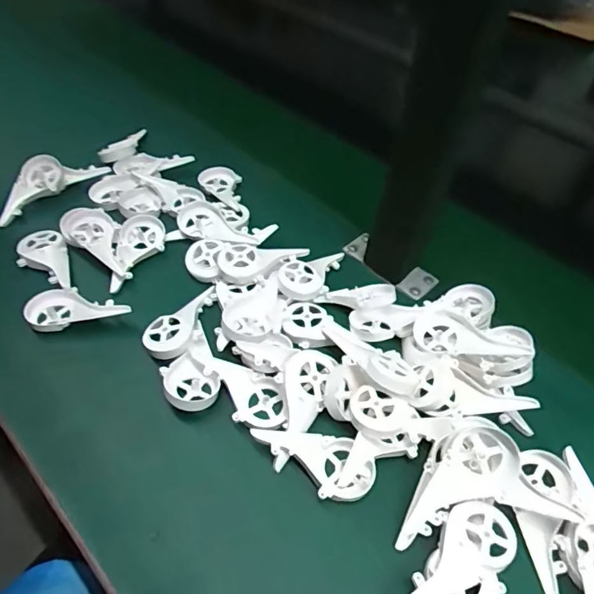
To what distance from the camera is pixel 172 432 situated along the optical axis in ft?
1.221

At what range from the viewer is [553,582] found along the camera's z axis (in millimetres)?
318

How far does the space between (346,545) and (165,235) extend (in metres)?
0.344

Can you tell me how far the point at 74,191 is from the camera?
546mm

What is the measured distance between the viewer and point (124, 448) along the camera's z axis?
14.41 inches

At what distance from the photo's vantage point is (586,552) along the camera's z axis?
32.8 cm

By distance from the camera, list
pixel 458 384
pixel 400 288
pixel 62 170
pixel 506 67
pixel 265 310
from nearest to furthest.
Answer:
pixel 458 384 < pixel 265 310 < pixel 400 288 < pixel 62 170 < pixel 506 67

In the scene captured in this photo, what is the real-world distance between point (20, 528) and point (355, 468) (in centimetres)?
95.7

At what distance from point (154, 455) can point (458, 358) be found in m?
0.255

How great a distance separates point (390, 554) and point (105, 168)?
1.620 ft

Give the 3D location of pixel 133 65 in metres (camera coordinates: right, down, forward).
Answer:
(-0.414, -0.587, 1.215)

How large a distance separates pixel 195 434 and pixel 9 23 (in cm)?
103.4

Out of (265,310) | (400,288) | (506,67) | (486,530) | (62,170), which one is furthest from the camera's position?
(506,67)

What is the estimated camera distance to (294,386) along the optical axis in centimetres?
37.8

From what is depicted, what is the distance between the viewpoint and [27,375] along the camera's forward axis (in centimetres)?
40.4

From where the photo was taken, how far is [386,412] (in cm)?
37.1

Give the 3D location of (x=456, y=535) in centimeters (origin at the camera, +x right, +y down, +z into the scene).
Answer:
(10.6, 15.8, 31.8)

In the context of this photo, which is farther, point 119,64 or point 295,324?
point 119,64

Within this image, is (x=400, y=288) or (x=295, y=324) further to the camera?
(x=400, y=288)

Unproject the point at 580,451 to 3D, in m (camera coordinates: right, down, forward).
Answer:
(0.239, 0.130, 0.403)

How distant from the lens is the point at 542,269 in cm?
50.4

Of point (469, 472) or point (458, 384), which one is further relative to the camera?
point (458, 384)

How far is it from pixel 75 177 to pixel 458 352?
45.6 centimetres
